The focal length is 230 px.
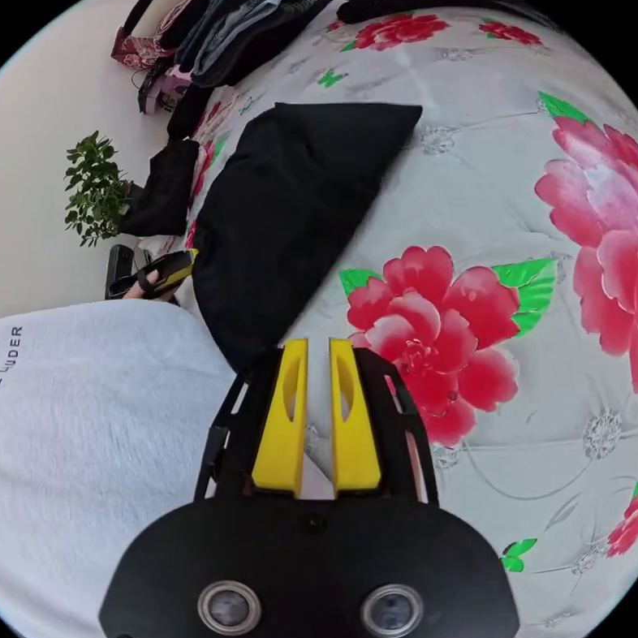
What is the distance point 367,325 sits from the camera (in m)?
0.169

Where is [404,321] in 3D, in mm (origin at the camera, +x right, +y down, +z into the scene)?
(59, 0, 150)

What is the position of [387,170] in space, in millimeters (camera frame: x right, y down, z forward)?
(57, -123, 163)

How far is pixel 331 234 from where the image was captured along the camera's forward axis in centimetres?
18.9

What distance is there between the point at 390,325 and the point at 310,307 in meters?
0.079

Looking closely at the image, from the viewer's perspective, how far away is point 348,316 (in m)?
0.180

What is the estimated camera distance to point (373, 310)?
0.546 feet

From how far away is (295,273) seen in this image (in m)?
0.207

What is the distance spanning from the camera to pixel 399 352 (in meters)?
0.150

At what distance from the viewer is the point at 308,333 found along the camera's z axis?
0.209 meters

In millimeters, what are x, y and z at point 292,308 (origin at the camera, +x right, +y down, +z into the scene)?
(-25, -11, 215)

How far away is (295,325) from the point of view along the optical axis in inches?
8.69

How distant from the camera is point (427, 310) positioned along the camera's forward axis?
0.143m
